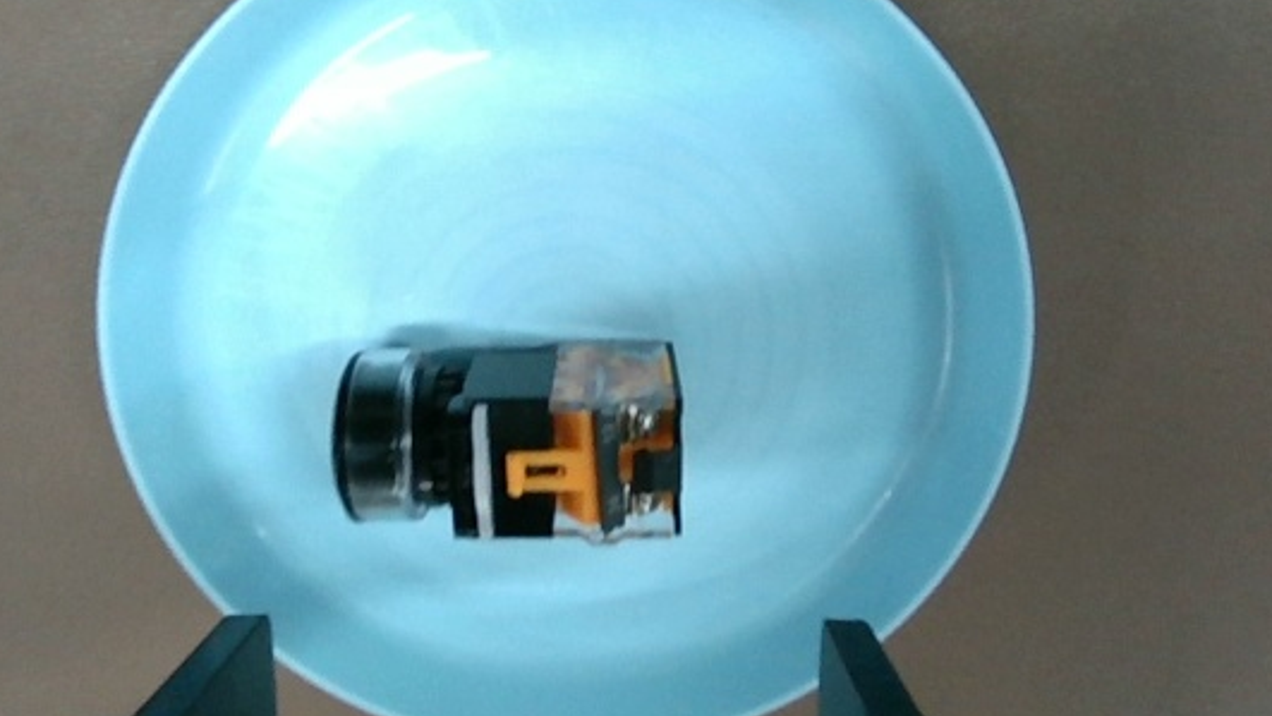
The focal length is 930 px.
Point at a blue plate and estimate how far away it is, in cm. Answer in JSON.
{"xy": [530, 106], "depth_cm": 18.2}
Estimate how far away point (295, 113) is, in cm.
18.0
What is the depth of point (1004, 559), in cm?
22.2
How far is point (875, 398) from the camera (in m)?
0.201
